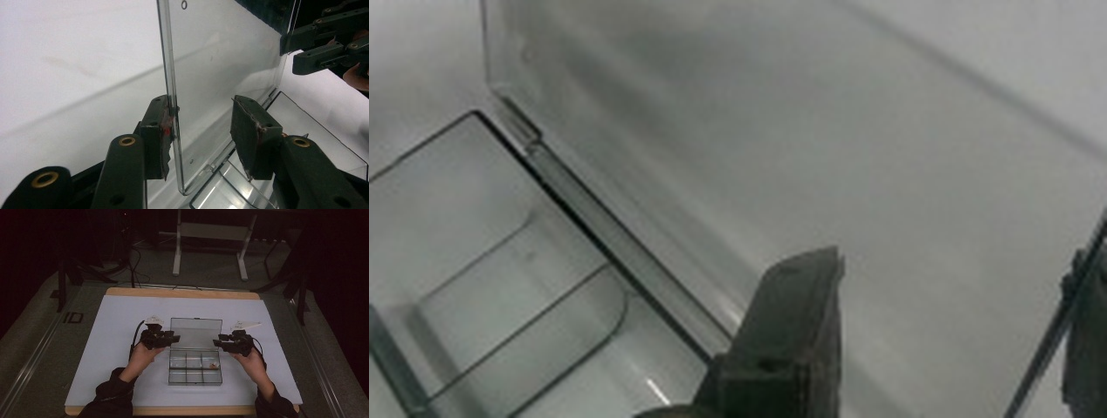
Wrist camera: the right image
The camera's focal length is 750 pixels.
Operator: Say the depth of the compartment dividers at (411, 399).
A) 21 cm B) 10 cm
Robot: A)
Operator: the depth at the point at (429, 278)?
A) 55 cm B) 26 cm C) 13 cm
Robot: B)
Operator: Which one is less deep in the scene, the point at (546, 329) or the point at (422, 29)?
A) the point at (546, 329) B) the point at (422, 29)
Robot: A)
